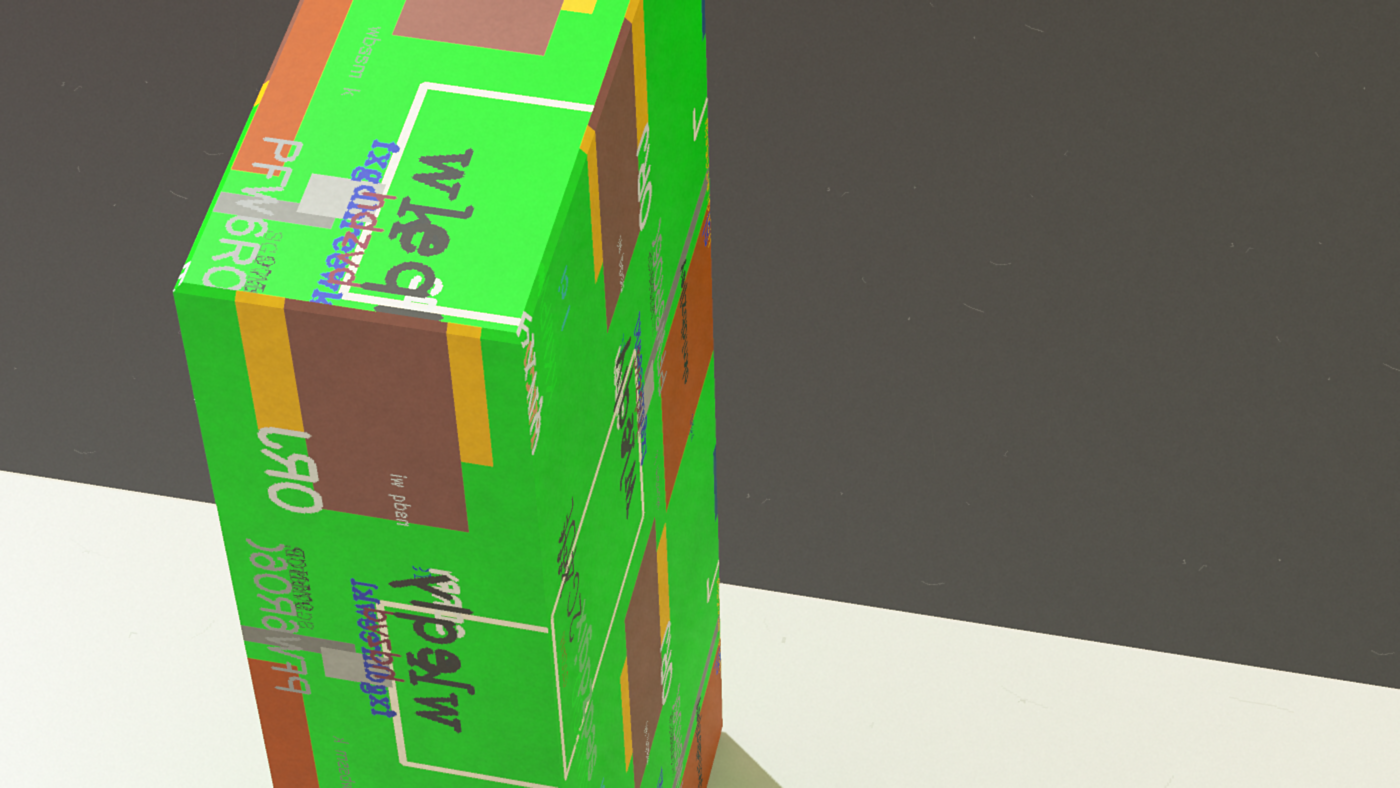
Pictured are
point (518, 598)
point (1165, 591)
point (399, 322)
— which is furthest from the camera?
point (1165, 591)

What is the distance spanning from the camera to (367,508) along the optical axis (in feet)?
1.194

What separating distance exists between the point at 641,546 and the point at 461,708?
0.046 m

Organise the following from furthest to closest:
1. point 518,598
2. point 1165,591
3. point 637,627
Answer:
point 1165,591, point 637,627, point 518,598

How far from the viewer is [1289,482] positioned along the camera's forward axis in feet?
4.740

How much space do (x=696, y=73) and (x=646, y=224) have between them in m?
0.027

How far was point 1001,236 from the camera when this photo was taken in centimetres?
154.3

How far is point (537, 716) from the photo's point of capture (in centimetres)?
38.7

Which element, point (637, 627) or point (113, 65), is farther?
point (113, 65)

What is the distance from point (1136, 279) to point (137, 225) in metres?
0.458

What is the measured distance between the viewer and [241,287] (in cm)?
34.3

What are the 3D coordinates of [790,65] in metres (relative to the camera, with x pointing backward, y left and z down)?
(-1.620, -0.043, -0.157)

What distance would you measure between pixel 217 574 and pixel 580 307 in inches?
7.86

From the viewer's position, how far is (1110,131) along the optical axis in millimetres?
1586

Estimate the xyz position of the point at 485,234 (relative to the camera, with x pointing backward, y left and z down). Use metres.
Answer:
(-0.347, 0.022, -0.016)

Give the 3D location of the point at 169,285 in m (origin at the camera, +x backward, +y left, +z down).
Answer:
(-1.533, 0.240, -0.049)

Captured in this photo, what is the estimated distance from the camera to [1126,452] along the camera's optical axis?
4.782 feet

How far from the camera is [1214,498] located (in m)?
1.440

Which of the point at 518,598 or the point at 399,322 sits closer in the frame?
the point at 399,322

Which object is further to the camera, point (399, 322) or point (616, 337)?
point (616, 337)

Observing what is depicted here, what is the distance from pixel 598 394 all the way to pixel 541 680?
33mm

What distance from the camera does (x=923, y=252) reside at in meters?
1.538

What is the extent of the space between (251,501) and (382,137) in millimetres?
43
